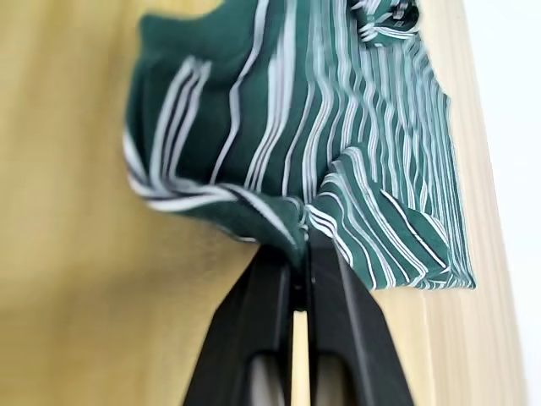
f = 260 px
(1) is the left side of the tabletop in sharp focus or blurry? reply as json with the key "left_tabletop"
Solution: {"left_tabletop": "blurry"}
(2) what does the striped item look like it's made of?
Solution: it looks like it's made of soft fabric.
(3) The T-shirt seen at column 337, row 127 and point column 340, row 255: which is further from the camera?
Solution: The T-shirt seen at column 337, row 127
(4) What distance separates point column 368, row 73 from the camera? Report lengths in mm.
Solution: 218 millimeters
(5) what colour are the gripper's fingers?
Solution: the gripper's fingers are black.
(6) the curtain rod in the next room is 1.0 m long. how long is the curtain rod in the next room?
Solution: 1.0 m long
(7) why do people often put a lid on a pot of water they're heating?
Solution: a lid keeps the heat in so the water boils faster.
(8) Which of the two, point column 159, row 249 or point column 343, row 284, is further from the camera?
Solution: Point column 159, row 249
